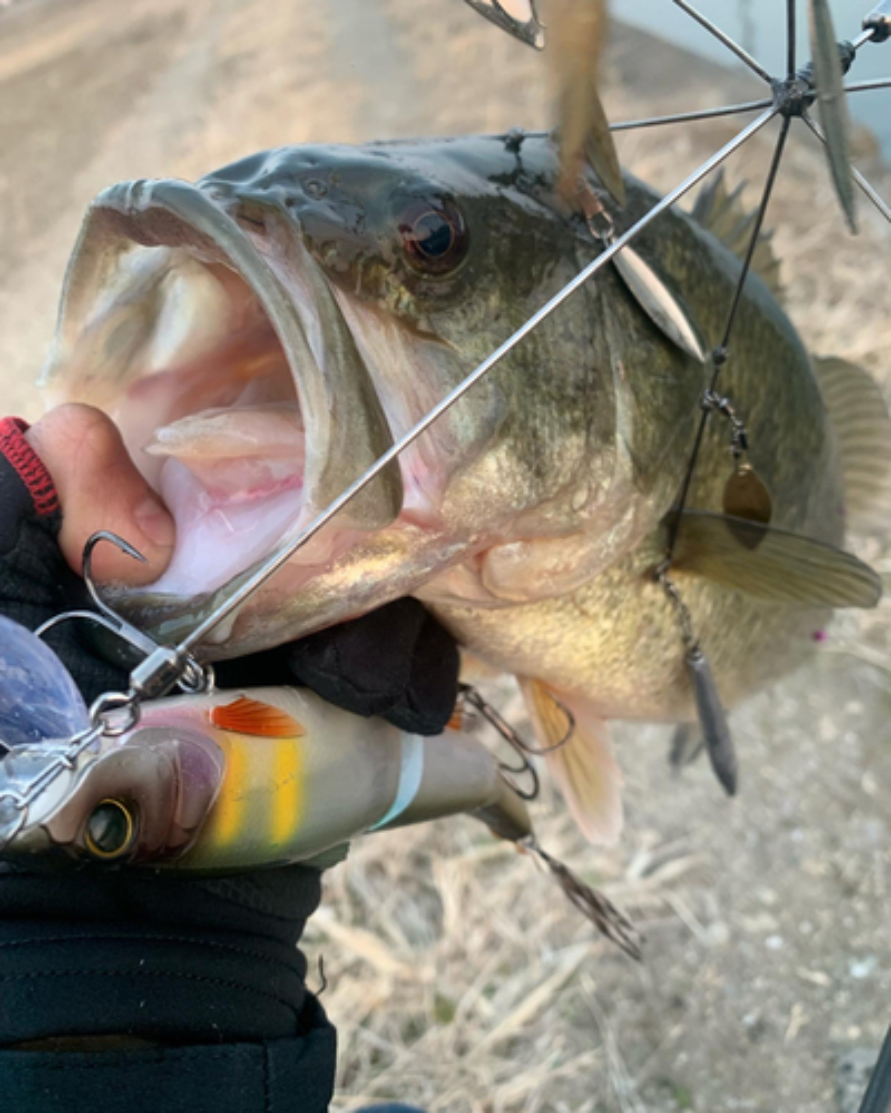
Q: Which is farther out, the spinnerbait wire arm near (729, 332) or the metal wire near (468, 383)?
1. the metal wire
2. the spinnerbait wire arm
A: 2. the spinnerbait wire arm
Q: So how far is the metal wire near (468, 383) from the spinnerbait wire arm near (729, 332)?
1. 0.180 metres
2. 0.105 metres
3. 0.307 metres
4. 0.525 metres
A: 2. 0.105 metres
